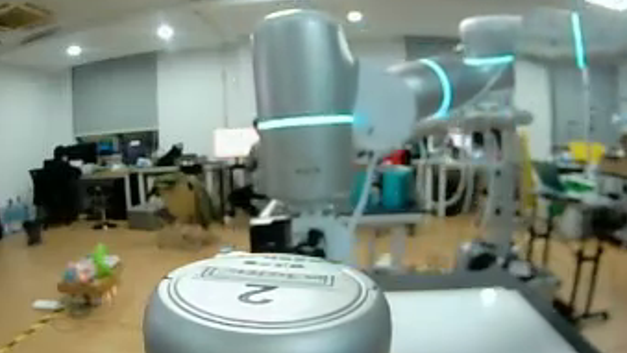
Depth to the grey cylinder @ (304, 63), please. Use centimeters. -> around 35 centimeters
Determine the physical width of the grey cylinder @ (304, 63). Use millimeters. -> around 94 millimeters
